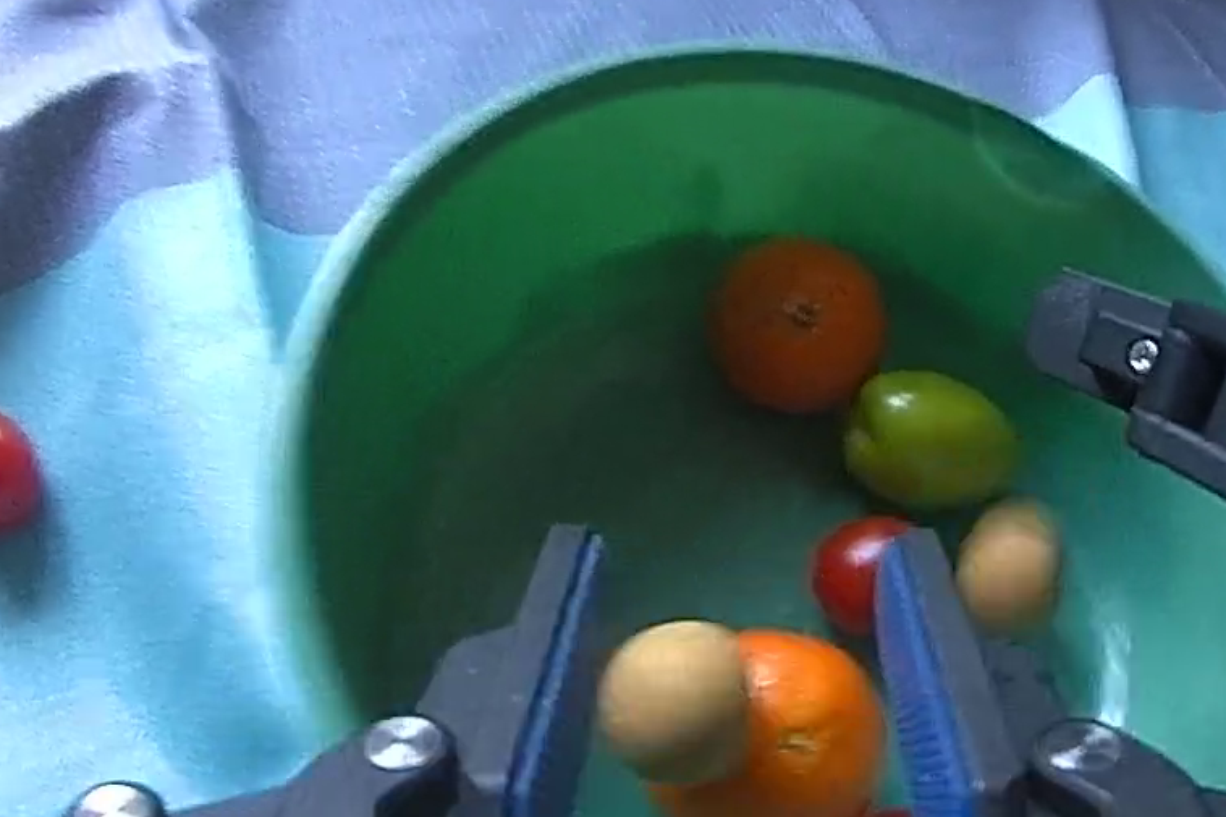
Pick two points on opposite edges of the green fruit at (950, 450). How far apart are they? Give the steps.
True size ~ 4.2 cm
Endpoints: (848, 417), (1011, 471)
Size in the image = sqrt((1011 - 848)**2 + (471 - 417)**2) = 172 px
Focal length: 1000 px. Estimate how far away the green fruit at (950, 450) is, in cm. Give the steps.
Distance from the camera = focal length * true size / size in the image = 1000 * 4.2 / 172 = 24.4 cm
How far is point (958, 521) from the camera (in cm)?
24.0
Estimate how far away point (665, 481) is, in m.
0.228
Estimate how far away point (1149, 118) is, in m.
0.416
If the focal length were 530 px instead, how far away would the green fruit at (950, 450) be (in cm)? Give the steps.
Distance from the camera = focal length * true size / size in the image = 530 * 4.2 / 172 = 12.9 cm
